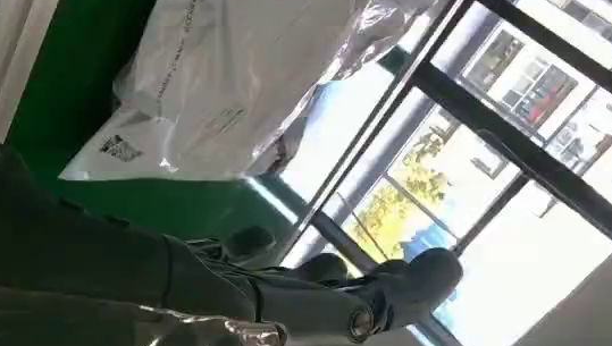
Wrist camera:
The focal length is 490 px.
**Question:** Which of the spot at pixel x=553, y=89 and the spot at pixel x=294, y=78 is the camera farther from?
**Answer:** the spot at pixel x=553, y=89

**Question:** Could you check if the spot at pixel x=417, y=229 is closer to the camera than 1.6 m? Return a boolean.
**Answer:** false

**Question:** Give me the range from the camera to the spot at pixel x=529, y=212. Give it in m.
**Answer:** 2.91 m

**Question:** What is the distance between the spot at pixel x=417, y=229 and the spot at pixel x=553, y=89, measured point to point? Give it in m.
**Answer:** 1.25 m

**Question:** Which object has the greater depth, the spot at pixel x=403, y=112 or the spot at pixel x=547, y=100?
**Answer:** the spot at pixel x=403, y=112

